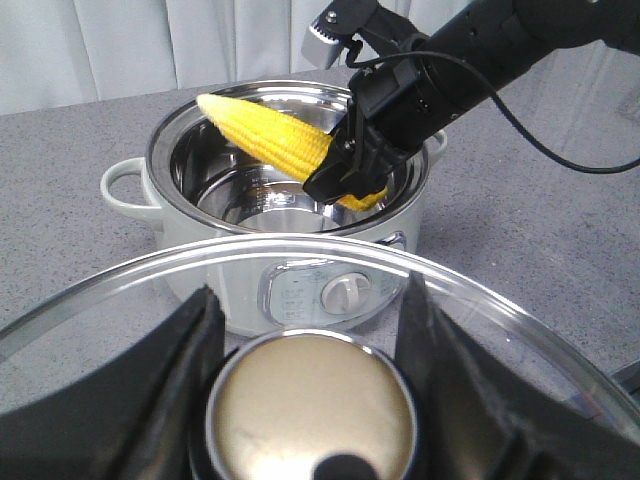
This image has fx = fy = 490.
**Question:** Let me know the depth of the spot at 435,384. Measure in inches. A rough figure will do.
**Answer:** around 4 in

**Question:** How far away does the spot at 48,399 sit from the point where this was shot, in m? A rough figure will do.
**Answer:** around 0.07 m

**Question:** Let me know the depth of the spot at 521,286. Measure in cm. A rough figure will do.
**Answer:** around 49 cm

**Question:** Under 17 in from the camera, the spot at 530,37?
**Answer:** yes

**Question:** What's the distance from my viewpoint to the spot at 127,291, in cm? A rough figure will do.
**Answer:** around 18 cm

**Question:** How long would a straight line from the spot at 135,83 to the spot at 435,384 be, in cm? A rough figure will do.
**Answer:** around 73 cm

